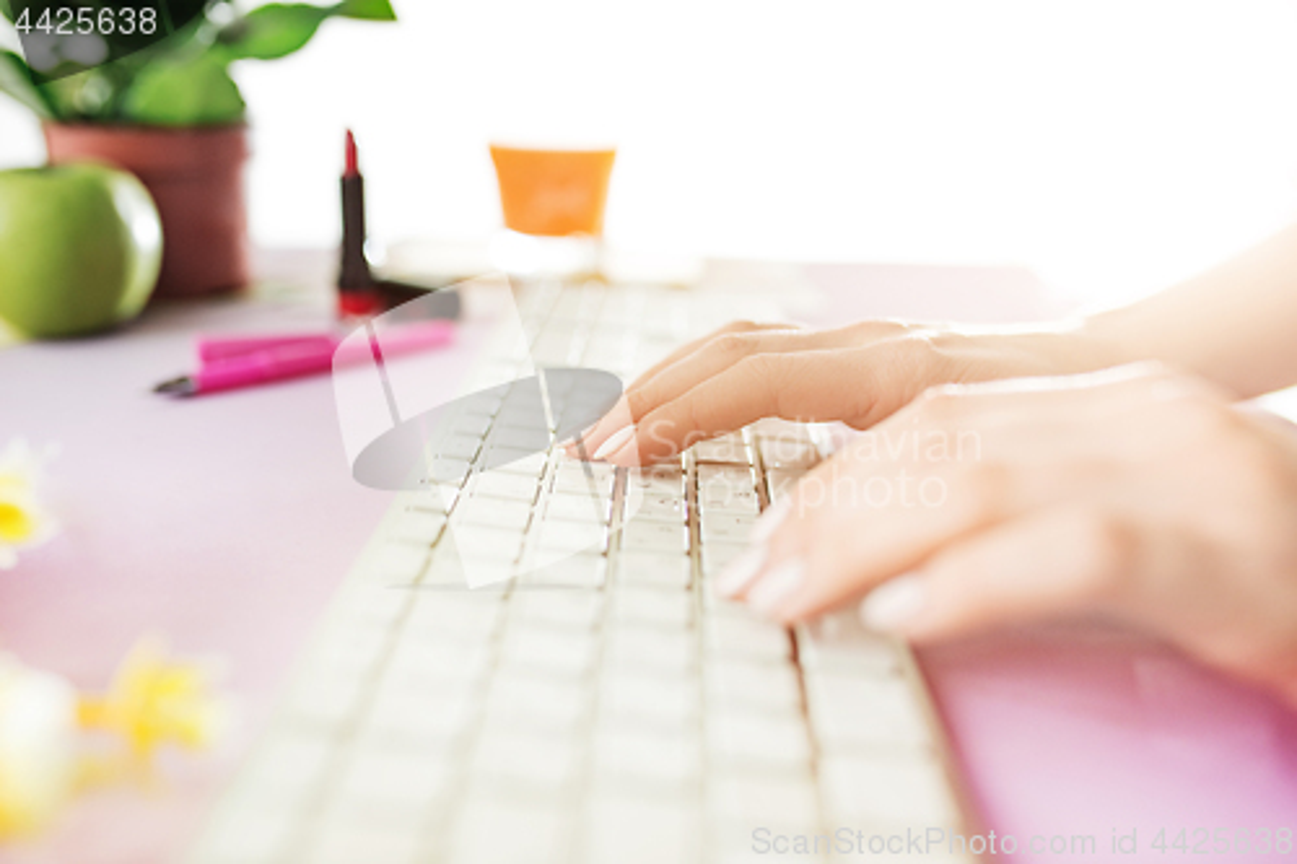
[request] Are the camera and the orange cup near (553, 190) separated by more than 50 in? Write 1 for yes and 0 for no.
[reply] 0
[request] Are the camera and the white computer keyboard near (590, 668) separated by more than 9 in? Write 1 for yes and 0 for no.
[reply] 1
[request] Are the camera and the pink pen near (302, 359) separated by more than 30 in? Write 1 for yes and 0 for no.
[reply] 0
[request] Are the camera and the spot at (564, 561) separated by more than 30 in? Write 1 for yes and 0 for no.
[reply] 0
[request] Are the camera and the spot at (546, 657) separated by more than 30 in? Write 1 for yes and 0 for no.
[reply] 0
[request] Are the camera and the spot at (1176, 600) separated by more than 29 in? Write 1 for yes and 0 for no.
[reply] 0
